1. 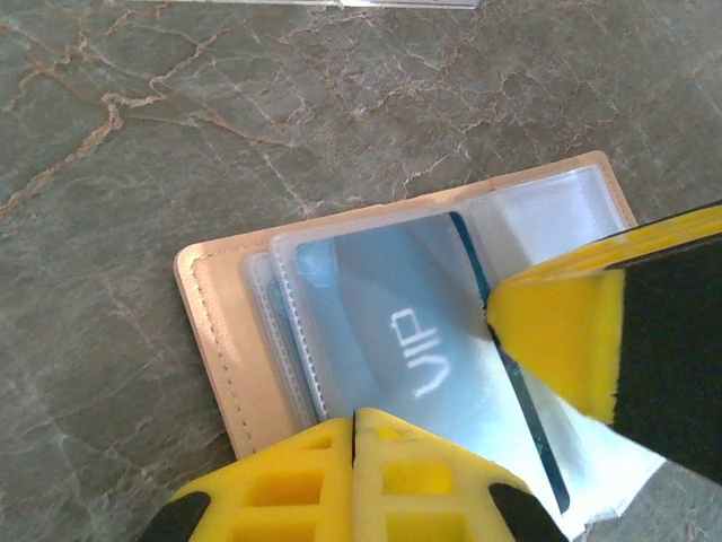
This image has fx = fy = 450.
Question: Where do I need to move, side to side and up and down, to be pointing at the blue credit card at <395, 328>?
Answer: right: 0.9 cm, up: 0.9 cm

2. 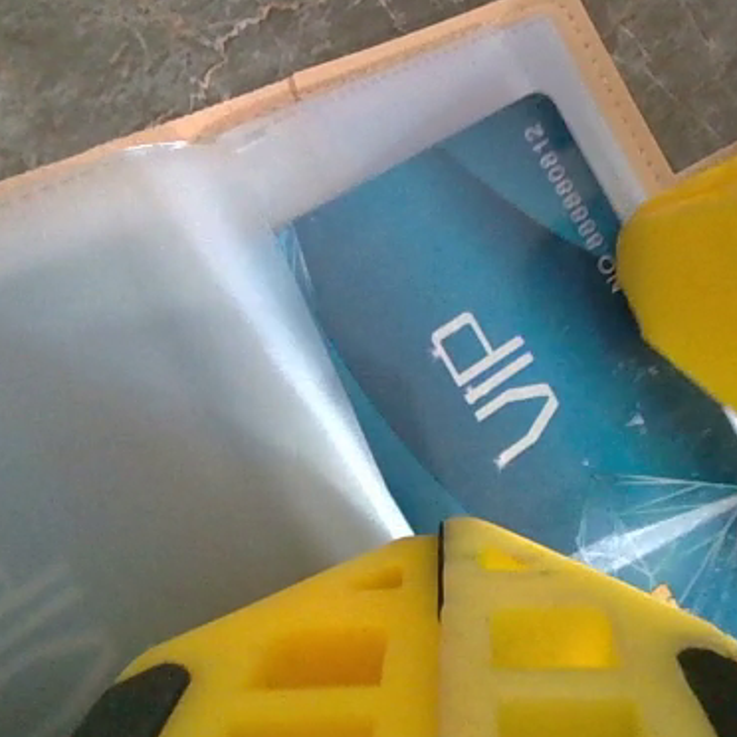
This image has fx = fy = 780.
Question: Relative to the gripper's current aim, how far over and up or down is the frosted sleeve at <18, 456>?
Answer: left: 4.8 cm, up: 1.7 cm

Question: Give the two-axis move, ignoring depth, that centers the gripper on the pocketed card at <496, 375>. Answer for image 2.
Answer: right: 0.6 cm, up: 1.4 cm

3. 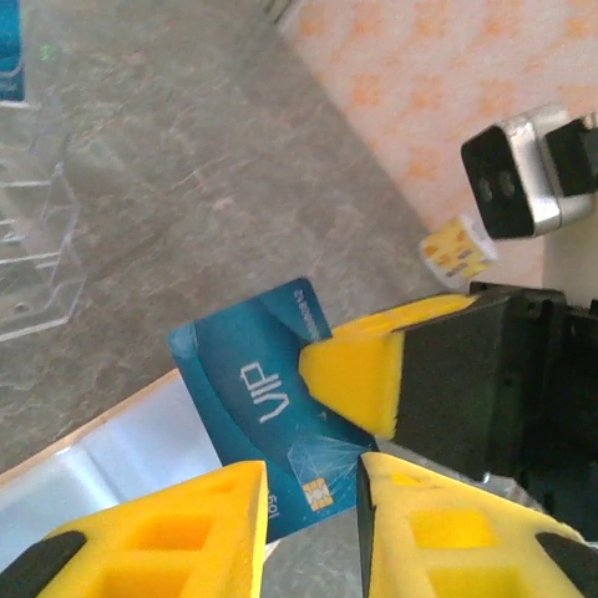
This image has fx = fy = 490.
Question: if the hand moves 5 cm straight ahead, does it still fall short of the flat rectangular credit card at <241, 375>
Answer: yes

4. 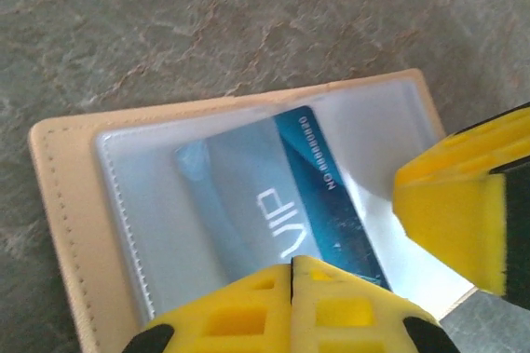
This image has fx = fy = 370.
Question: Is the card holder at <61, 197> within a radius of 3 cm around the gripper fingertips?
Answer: no

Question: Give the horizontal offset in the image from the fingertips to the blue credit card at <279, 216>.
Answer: left: 0.6 cm

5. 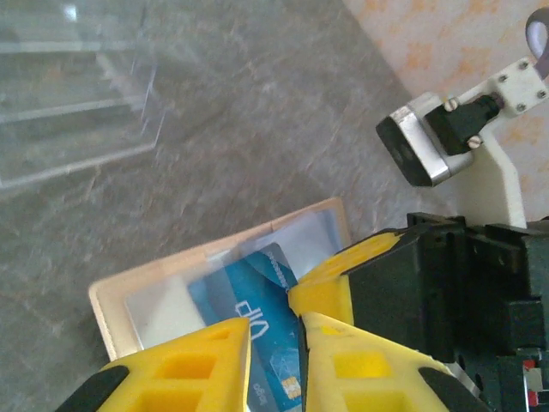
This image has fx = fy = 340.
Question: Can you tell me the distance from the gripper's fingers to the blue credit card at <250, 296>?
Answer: 8.5 cm

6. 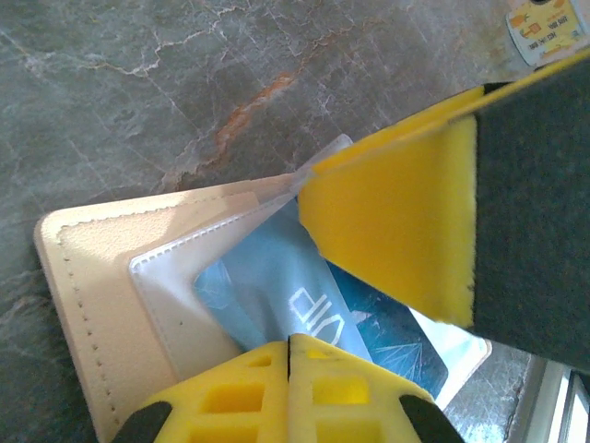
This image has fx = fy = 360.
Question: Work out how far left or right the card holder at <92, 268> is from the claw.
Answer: left: 4.4 cm

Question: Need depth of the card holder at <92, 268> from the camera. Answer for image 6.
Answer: 7.8 cm

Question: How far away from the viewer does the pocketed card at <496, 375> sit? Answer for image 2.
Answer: 10.6 cm

